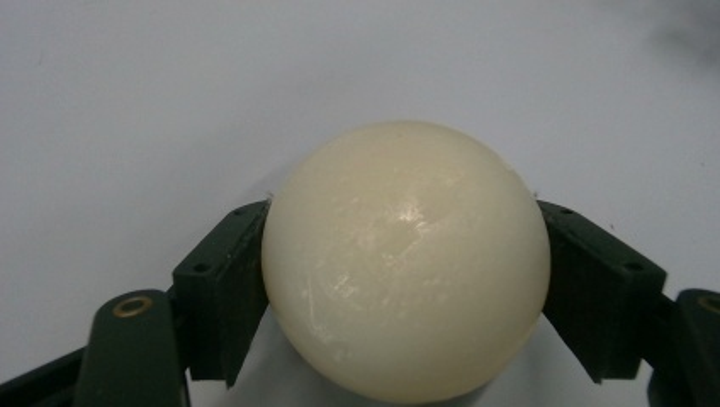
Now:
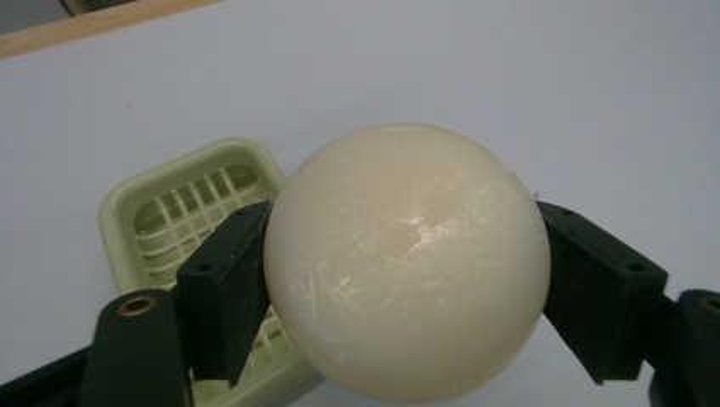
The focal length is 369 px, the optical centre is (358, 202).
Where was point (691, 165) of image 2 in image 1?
[437, 53]
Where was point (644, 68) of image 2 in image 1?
out of view
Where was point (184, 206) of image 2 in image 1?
out of view
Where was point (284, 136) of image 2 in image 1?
out of view
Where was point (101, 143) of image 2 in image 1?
out of view
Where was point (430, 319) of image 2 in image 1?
moved
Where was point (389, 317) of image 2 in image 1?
moved
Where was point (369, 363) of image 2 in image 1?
moved
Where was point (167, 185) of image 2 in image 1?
out of view
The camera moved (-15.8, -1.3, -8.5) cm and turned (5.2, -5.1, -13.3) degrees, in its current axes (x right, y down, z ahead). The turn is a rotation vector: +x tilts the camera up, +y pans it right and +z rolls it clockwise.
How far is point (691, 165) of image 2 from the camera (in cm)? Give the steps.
In image 1: (437, 53)
Lens distortion: small
Without the rotation = (437, 53) rotated by (-5.2, 5.1, 13.3) degrees = (498, 113)
Parallax in x = 498 - 691 = -193 px
Pixels from centre = 498 - 358 = 140 px
Depth = (focal length * move right - pixels from centre * move ahead) / parallax = (369 * (-15.8) - 140 * (-8.5)) / (-193) = (-5830.2 - (-1190)) / (-193) = -4640.2 / (-193) = 24.0 cm
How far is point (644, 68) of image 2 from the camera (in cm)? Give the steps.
In image 1: out of view, so can't triangulate
Depth by eye ~ 28.3 cm
